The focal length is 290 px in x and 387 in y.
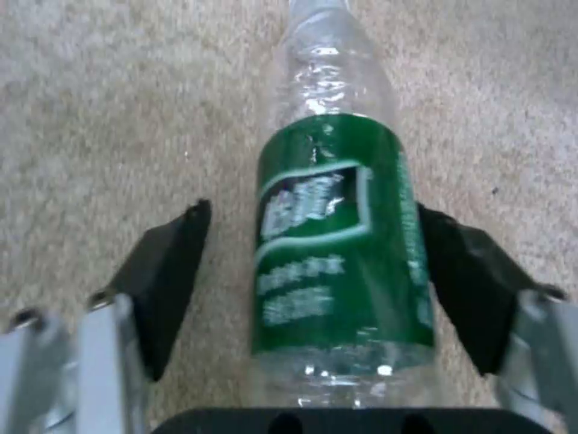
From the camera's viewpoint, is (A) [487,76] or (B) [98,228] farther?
(A) [487,76]

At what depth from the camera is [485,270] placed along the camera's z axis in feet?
0.303

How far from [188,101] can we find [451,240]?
0.128m

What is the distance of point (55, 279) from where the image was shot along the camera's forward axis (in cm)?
11.1

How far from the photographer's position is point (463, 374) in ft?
0.442

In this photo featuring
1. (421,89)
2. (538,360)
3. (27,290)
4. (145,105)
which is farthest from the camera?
(421,89)

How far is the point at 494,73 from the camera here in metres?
0.206

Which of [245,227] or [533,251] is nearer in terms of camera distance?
[245,227]

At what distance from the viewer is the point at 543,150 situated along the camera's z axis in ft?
0.630

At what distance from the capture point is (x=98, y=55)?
0.145m

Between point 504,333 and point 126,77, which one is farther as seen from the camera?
point 126,77

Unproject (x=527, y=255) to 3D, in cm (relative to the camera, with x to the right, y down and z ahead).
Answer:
(13.2, 1.5, 16.2)

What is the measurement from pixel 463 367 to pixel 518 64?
0.181m

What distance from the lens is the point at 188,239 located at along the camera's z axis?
0.356ft

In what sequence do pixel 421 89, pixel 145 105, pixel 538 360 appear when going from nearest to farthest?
pixel 538 360 → pixel 145 105 → pixel 421 89

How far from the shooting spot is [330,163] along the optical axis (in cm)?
9.8

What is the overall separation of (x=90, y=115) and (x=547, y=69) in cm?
30.3

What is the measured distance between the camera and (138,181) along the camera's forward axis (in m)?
0.130

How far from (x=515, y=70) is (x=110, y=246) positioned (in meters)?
0.270

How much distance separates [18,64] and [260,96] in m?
0.111

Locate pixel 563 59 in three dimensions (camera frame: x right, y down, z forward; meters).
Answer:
(0.213, -0.093, 0.229)

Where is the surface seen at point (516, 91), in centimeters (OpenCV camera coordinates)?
(15.9, -6.7, 20.5)
